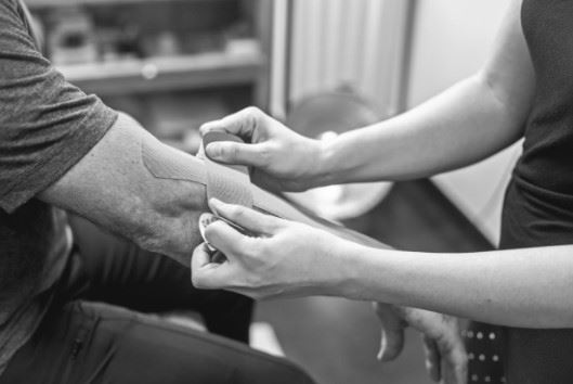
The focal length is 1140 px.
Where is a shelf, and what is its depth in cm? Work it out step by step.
Position in the image: (164, 73)
Edges: (66, 77), (261, 68)
Apparent size = sqrt((261 - 66)^2 + (77 - 68)^2) = 195 px
Real size: about 50.0 cm
Depth = focal length * real size / apparent size = 1140 * 50.0 / 195 = 292.3 cm
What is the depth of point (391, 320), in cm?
160.4
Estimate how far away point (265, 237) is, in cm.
133.9
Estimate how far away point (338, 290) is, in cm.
136.0
